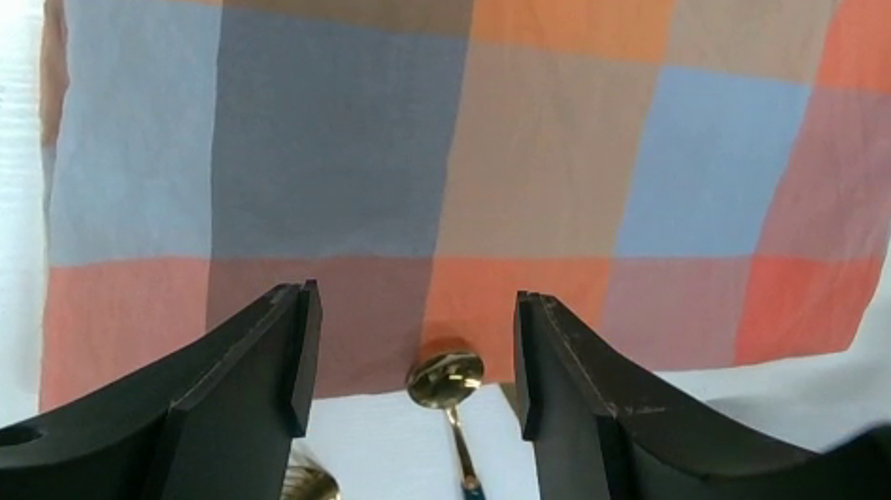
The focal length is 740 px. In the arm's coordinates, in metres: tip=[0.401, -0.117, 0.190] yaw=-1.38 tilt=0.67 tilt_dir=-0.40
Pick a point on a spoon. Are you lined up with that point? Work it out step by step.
Spoon: pixel (444, 378)
Where the gripper would land if it went straight down: (258, 134)
Error right in the picture: about 0.080 m
Error up in the picture: about -0.128 m
Picture right, in the arm's axes = (cos(yaw), sin(yaw)) = (cos(-1.38), sin(-1.38)) = (0.190, -0.982)
Picture up, in the arm's axes = (-sin(yaw), cos(yaw)) = (0.982, 0.190)
Move = error right * picture right + error up * picture up = 0.080 * (0.190, -0.982) + (-0.128) * (0.982, 0.190) = (-0.110, -0.103) m
New position = tip + move = (0.401, -0.117) + (-0.110, -0.103) = (0.291, -0.220) m
Length of the move = sqrt((-0.110)^2 + (-0.103)^2) = 0.151 m
Lined up (within 0.02 m)? 0.151 >= 0.02, so no
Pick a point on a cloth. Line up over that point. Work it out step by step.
Cloth: pixel (431, 38)
Where the gripper would land if it went straight down: (258, 134)
Error right in the picture: about 0.073 m
Error up in the picture: about 0.036 m
Picture right, in the arm's axes = (cos(yaw), sin(yaw)) = (cos(-1.38), sin(-1.38)) = (0.190, -0.982)
Picture up, in the arm's axes = (-sin(yaw), cos(yaw)) = (0.982, 0.190)
Move = error right * picture right + error up * picture up = 0.073 * (0.190, -0.982) + 0.036 * (0.982, 0.190) = (0.049, -0.065) m
New position = tip + move = (0.401, -0.117) + (0.049, -0.065) = (0.450, -0.182) m
Length of the move = sqrt(0.049^2 + (-0.065)^2) = 0.081 m
Lined up to begin with (within 0.02 m)? 0.081 >= 0.02, so no
